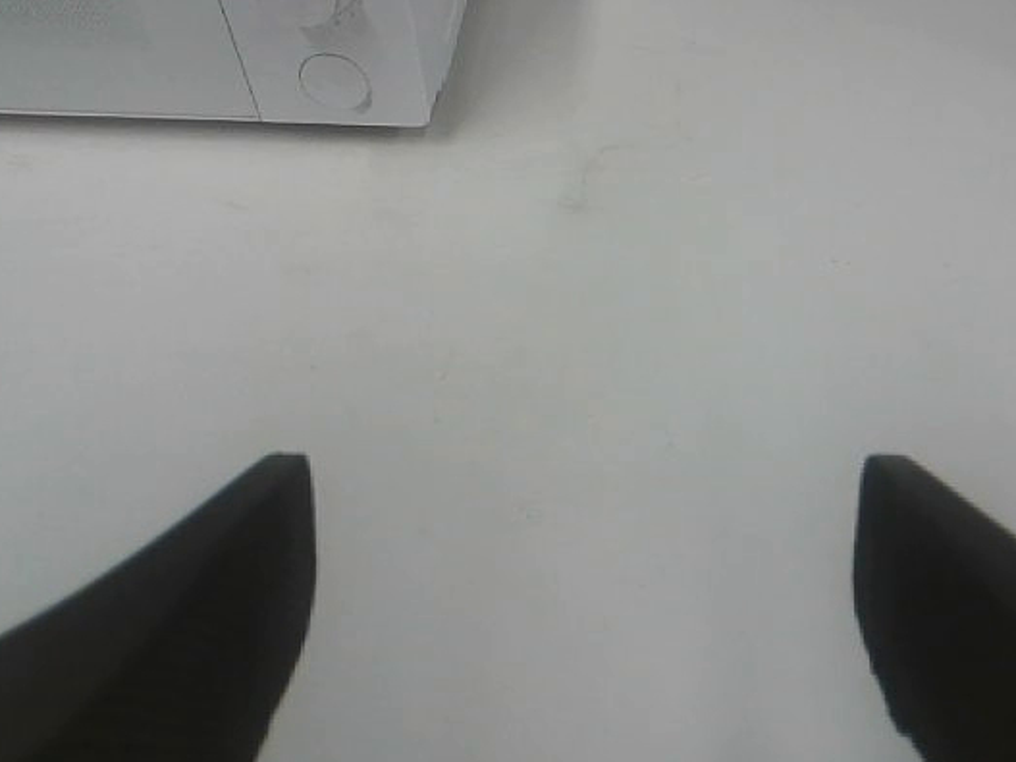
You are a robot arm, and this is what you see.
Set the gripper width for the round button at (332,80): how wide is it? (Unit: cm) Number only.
3.5
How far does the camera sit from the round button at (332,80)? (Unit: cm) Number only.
50.8
